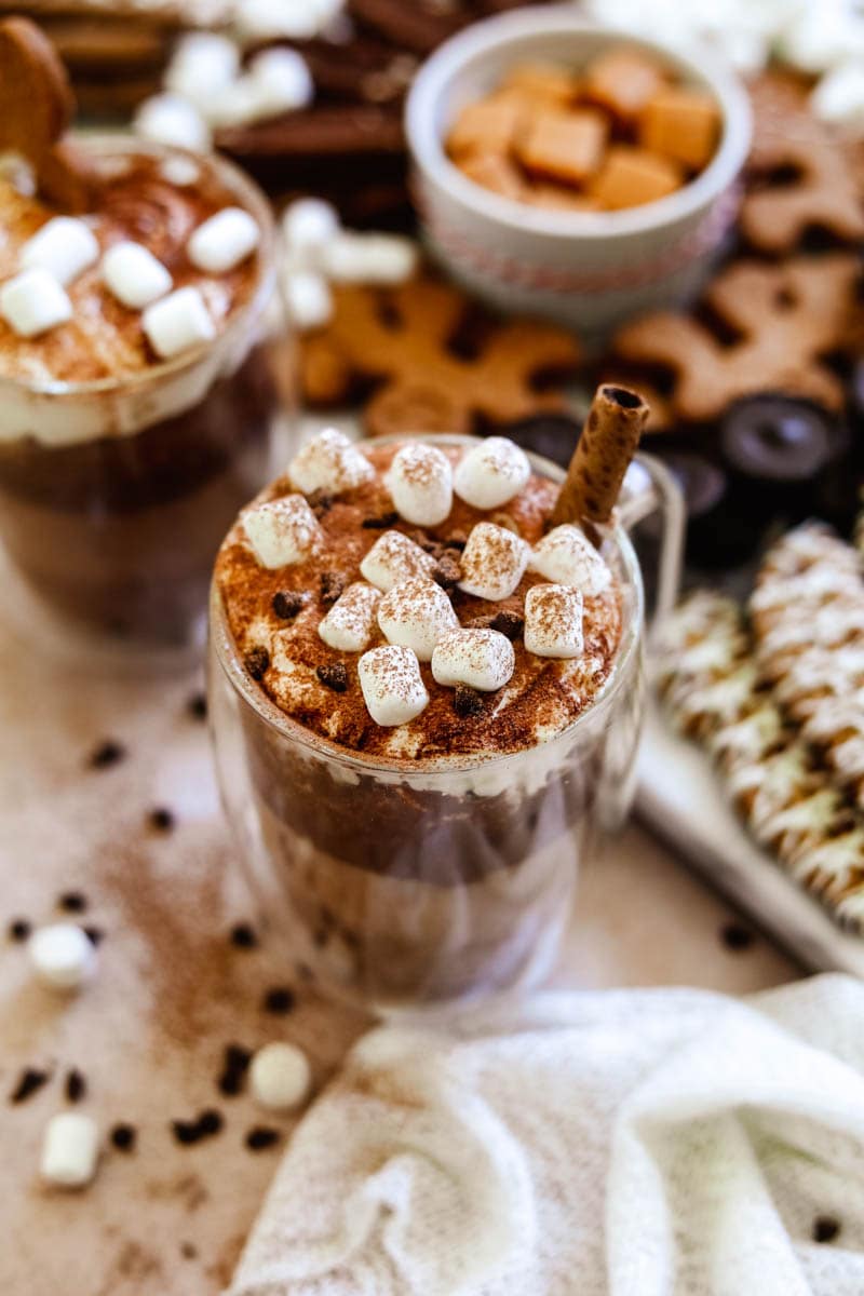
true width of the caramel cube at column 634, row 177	1.6 cm
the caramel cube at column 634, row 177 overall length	2.3 cm
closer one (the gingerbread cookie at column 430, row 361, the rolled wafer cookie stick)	The rolled wafer cookie stick
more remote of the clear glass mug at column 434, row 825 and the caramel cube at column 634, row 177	The caramel cube
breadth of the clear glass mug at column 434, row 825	10.1 cm
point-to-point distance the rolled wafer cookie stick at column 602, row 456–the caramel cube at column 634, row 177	16.1 cm
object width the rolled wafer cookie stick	1.0 cm
